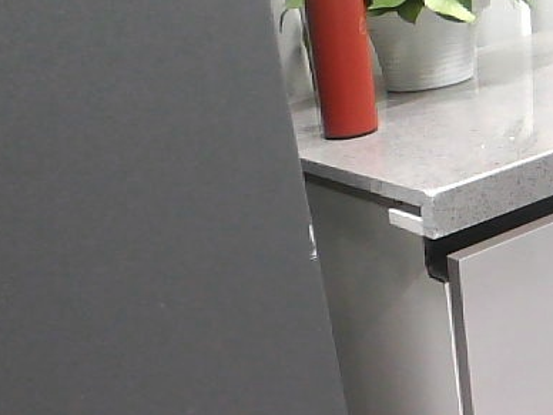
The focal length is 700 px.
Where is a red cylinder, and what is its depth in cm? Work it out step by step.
Pixel: (335, 9)
Edges: (313, 59), (368, 52)
Apparent span = √((368 − 313)² + (59 − 52)²) = 55 px
True span ≈ 6.6 cm
Distance from the camera = focal length × true span ÷ apparent span = 700 × 6.6 ÷ 55 = 84.0 cm
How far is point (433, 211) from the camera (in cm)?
61.6
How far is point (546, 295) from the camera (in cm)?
71.8
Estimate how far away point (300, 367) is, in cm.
51.5
